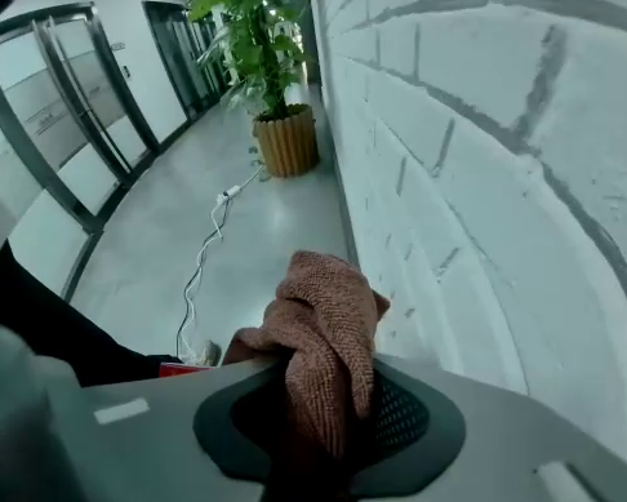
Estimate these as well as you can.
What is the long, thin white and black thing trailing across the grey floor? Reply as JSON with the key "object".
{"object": "power cable"}

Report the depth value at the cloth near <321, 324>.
In this image, the depth of the cloth near <321, 324> is roughly 3.6 inches.

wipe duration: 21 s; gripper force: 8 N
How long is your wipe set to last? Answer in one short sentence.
Your wipe is set to last 21 s.

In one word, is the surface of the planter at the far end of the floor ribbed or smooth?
Ribbed

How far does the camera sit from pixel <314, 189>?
The camera depth at pixel <314, 189> is 42.6 inches.

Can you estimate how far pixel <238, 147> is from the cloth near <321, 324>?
Measured in 3D, the distance from the cloth near <321, 324> to pixel <238, 147> is 78.1 inches.

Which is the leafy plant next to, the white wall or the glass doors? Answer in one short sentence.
The leafy plant is next to the white wall.

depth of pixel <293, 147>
The estimated depth of pixel <293, 147> from the camera is 42.1 inches.

